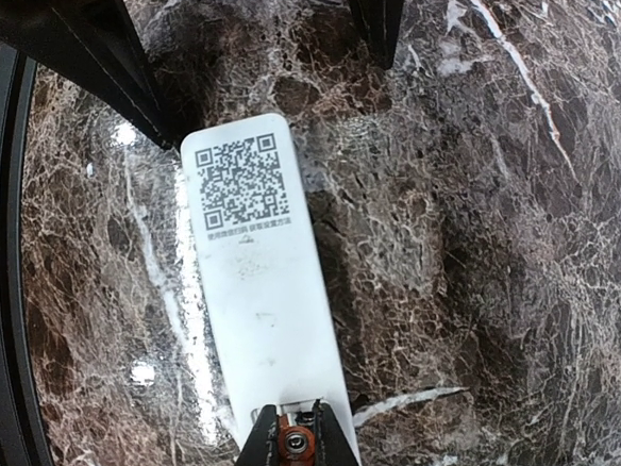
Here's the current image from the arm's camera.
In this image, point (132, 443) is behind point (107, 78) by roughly 3 cm.
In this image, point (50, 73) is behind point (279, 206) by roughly 3 cm.
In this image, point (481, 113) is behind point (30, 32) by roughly 6 cm.
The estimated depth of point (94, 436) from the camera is 12 cm.
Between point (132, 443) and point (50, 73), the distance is 17 cm.
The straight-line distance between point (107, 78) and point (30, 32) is 3 cm.
